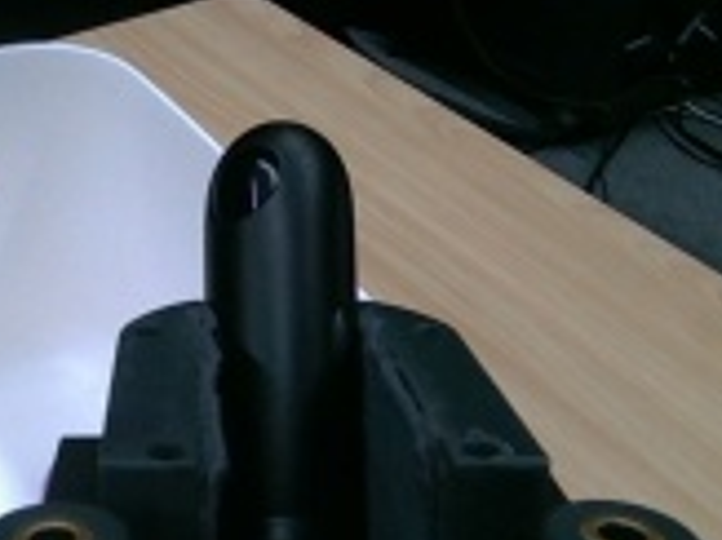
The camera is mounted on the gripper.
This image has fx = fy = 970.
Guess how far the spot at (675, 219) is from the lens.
About 177.6 cm

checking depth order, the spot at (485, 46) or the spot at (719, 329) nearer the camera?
The spot at (719, 329)

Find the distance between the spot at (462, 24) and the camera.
About 179.4 cm

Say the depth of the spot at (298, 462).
About 9.2 cm

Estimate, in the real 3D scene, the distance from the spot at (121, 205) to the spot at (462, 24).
About 152.8 cm

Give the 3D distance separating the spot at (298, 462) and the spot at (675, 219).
About 177.1 cm

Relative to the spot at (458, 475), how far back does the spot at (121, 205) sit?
About 27.5 cm

